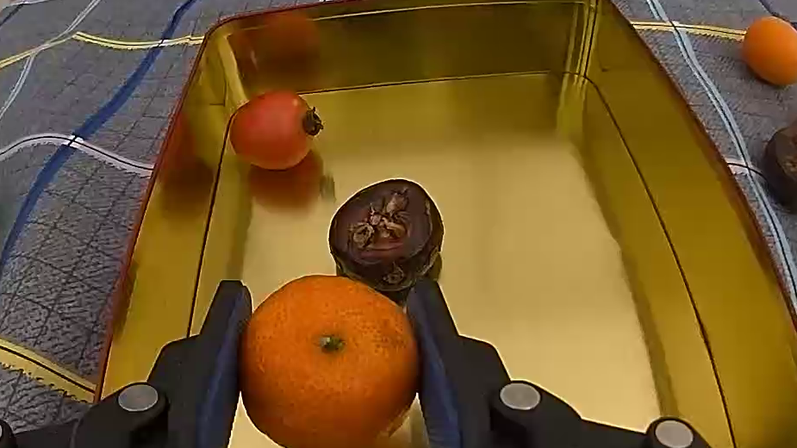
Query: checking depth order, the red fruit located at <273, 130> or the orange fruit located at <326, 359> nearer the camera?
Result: orange fruit
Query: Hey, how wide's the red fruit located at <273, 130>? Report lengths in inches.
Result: 1.3
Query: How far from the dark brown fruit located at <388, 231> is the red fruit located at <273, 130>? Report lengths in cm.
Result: 6.4
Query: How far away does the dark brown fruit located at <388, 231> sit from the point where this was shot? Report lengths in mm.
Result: 168
